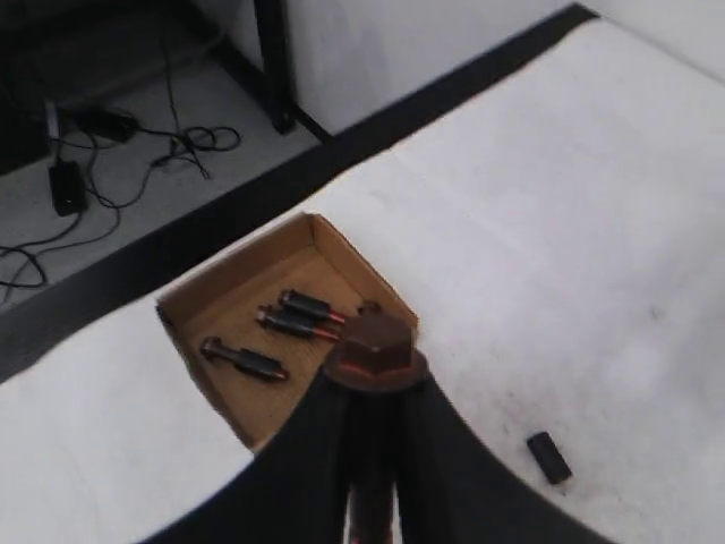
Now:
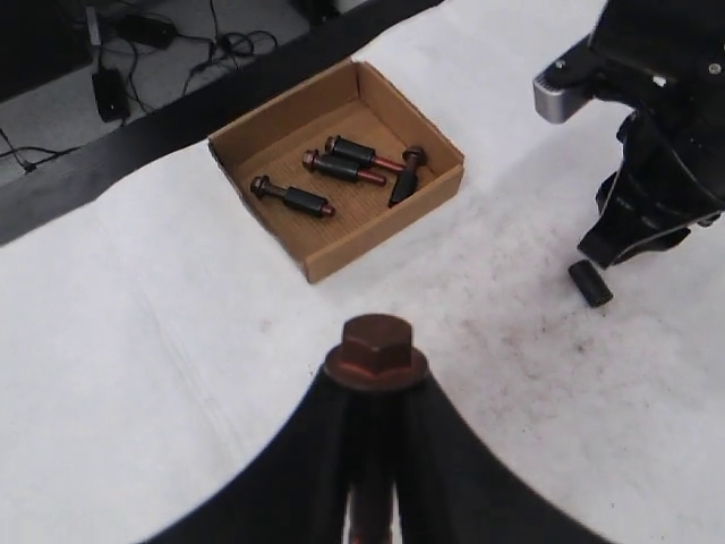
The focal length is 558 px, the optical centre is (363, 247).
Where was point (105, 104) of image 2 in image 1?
[61, 199]
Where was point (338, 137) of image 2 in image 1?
[291, 291]
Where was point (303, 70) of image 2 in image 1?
[258, 216]
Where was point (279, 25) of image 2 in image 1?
[242, 120]
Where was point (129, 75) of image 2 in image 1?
[88, 168]
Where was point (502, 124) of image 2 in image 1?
[456, 274]
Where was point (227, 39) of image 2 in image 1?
[188, 134]
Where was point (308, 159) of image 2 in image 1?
[261, 316]
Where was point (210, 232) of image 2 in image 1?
[153, 401]
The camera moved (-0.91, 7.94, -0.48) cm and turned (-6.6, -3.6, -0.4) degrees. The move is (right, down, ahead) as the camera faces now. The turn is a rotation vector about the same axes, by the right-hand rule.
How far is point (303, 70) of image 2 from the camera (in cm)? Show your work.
In image 1: (258, 216)
Lens distortion: small
Without the rotation = (258, 216) rotated by (6.6, 3.6, 0.4) degrees = (293, 151)
Parallax in y = 151 − 70 = 81 px
Pixels from centre = 151 − 247 = -96 px
Depth = (focal length × move down − pixels from centre × move ahead) ÷ parallax = (558 × 7.94 − (-96) × (-0.48)) ÷ 81 = (4430.52 − 46.08) ÷ 81 = 4384.44 ÷ 81 = 54.1 cm
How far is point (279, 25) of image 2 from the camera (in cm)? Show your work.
In image 1: (242, 120)
Lens distortion: small
Without the rotation = (242, 120) rotated by (6.6, 3.6, 0.4) degrees = (276, 51)
Parallax in y = 51 − 25 = 26 px
Pixels from centre = 51 − 247 = -196 px
Depth = (focal length × move down − pixels from centre × move ahead) ÷ parallax = (558 × 7.94 − (-196) × (-0.48)) ÷ 26 = (4430.52 − 94.08) ÷ 26 = 4336.44 ÷ 26 = 166.8 cm
